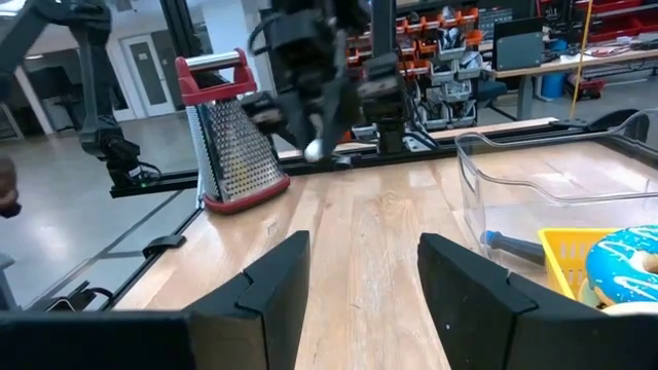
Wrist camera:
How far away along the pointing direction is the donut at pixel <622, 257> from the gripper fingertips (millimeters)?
about 105 millimeters
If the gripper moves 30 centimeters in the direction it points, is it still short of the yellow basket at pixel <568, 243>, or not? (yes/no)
no
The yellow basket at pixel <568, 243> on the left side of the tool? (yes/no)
no
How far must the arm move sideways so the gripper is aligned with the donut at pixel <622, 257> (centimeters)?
19.7 centimeters right
